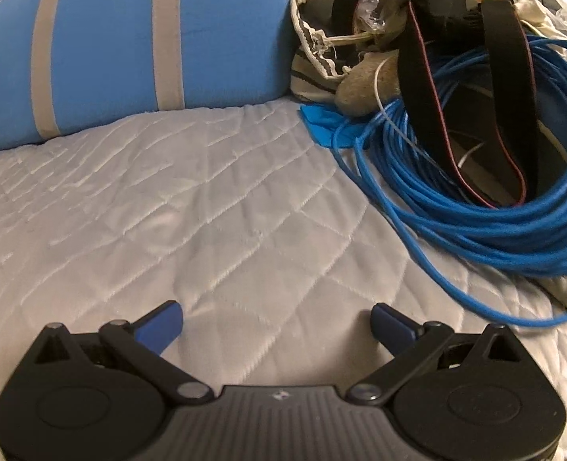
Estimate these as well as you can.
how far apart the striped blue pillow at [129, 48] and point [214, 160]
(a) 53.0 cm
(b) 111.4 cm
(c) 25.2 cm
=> (c) 25.2 cm
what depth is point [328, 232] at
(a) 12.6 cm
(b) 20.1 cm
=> (b) 20.1 cm
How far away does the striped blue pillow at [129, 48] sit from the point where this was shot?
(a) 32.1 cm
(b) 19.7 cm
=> (a) 32.1 cm
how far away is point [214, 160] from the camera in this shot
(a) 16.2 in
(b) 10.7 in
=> (b) 10.7 in
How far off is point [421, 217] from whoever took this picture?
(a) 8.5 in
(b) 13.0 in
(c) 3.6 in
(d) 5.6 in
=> (a) 8.5 in
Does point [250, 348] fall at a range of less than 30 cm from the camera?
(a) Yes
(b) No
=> (a) Yes
